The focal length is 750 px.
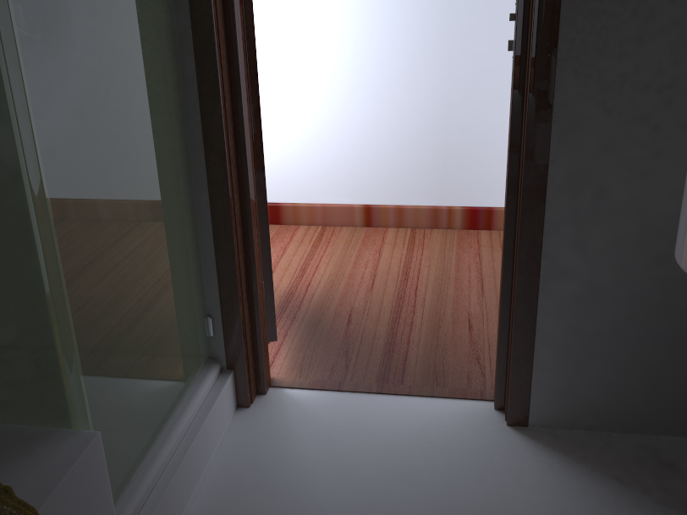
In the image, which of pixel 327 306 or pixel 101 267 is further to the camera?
pixel 327 306

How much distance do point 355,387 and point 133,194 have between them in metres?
1.01

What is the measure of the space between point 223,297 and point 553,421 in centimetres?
98

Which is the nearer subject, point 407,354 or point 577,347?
point 577,347

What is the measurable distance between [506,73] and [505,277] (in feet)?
5.06

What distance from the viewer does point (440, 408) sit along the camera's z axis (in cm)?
220

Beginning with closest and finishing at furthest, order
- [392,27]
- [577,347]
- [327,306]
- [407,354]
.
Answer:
[577,347] < [407,354] < [327,306] < [392,27]

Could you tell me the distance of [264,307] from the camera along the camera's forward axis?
2.24 meters

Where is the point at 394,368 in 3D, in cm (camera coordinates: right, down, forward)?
(16, 36, 241)

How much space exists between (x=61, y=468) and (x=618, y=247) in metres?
1.37

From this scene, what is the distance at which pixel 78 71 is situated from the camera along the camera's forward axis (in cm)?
138

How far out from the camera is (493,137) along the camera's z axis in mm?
3395

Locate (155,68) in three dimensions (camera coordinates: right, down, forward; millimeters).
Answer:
(-432, -433, 1716)

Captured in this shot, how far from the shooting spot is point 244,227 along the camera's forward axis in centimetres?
209

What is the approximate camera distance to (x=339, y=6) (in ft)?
10.8

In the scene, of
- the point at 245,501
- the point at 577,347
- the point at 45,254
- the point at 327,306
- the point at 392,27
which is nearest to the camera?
the point at 45,254

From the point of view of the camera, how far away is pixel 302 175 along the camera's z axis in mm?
3606

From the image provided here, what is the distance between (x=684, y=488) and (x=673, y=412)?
0.23 m

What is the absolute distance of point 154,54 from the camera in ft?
5.61

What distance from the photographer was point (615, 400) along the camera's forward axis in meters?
2.03

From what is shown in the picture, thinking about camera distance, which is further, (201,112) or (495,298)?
(495,298)

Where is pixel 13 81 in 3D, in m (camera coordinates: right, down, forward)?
(-0.51, -0.27, 1.15)

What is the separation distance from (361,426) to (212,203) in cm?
75
